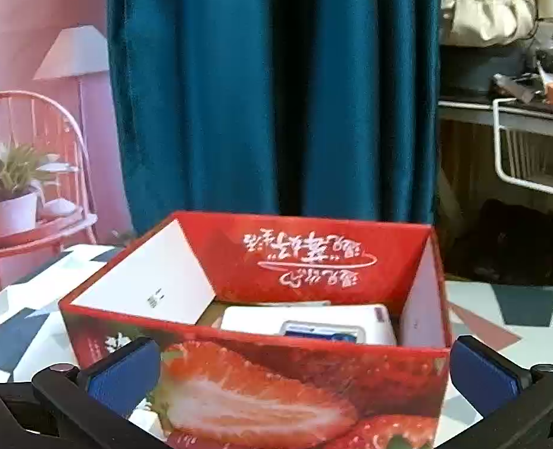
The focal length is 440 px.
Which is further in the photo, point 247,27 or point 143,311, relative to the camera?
point 247,27

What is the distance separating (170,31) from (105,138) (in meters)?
0.567

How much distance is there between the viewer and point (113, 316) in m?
0.317

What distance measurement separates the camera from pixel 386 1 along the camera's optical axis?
1.750ft

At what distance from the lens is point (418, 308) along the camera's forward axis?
1.317 ft

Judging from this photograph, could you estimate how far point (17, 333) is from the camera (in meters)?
0.508

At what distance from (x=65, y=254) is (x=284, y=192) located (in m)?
0.421

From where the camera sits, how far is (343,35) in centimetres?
52.8

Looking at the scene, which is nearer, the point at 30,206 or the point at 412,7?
the point at 412,7

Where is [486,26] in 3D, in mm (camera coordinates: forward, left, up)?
(580, -316, 307)

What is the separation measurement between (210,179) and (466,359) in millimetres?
565

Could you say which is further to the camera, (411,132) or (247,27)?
(411,132)

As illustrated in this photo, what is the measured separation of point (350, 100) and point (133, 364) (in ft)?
1.679

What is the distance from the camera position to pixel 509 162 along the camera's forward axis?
1.970ft

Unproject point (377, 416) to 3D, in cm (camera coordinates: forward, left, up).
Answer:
(28.5, -6.9, -13.4)

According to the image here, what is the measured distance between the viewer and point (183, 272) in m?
0.508

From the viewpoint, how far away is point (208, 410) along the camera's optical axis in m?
0.323

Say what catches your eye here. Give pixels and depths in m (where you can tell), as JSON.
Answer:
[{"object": "white flat box", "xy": [261, 319], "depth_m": 0.464}, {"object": "blue label", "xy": [319, 330]}]
